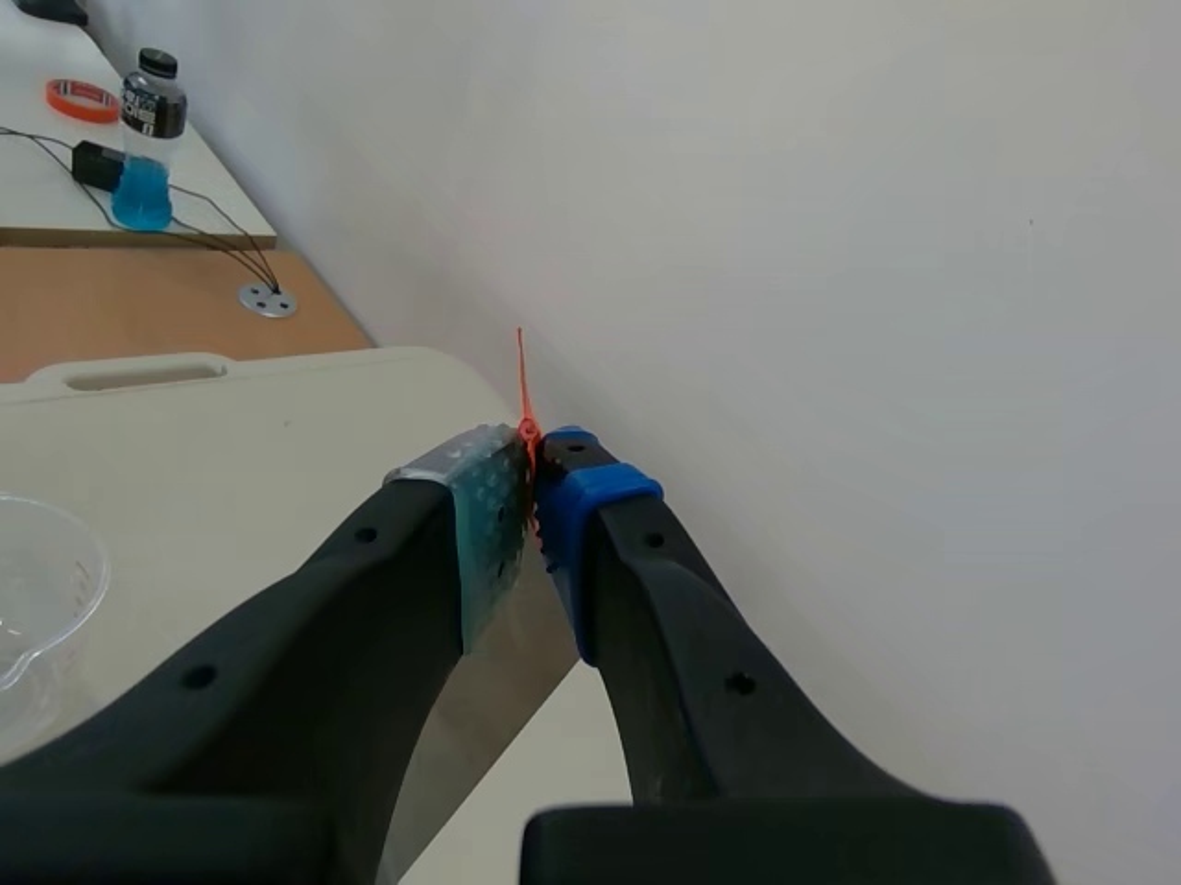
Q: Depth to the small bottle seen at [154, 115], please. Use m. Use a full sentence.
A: From the lens, the small bottle seen at [154, 115] is about 0.854 meters away.
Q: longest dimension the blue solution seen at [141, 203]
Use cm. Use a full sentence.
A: The overall length of the blue solution seen at [141, 203] works out to 9.0 centimeters.
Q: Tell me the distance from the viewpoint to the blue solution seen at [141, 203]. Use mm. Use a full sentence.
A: In camera coordinates, the blue solution seen at [141, 203] has a depth of 930 millimeters.
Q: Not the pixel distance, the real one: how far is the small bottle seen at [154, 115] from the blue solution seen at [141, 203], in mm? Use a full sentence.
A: The segment joining the small bottle seen at [154, 115] and the blue solution seen at [141, 203] has a length of 129 millimeters.
